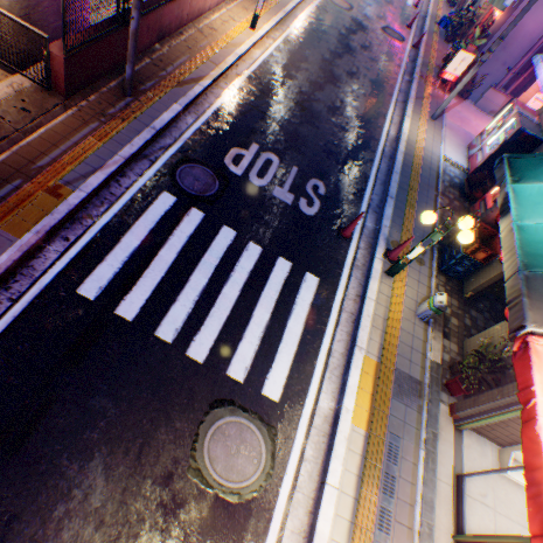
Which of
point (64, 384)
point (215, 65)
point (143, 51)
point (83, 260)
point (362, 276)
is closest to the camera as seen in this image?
point (64, 384)

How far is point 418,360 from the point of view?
8326 mm

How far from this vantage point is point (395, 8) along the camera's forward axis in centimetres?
2389

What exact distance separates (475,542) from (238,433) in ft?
13.3

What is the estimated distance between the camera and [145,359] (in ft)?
20.0

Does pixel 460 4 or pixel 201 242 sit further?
pixel 460 4

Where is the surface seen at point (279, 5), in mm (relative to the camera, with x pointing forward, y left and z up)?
(16586, -266, 11481)

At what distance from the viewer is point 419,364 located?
827 cm

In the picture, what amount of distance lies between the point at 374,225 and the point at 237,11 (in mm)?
10471

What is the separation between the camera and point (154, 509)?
5008mm

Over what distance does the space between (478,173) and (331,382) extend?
10.7 metres

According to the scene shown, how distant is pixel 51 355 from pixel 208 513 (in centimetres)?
335

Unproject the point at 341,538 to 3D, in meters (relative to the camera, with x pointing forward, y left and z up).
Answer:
(5.66, -1.03, -4.05)

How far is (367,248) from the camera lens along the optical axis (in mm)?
10068

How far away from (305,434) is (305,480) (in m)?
0.72

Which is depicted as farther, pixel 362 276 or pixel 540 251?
pixel 362 276

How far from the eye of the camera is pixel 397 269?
9221 mm

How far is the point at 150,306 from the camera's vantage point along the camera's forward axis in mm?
6655

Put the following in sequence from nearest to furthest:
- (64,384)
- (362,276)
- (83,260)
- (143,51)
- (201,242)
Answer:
(64,384), (83,260), (201,242), (362,276), (143,51)

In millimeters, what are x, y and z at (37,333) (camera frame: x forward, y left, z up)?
(5603, 3733, -991)

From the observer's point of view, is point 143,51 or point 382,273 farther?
point 143,51

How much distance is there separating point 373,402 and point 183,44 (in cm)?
1159

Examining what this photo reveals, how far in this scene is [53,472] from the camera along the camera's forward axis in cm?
474
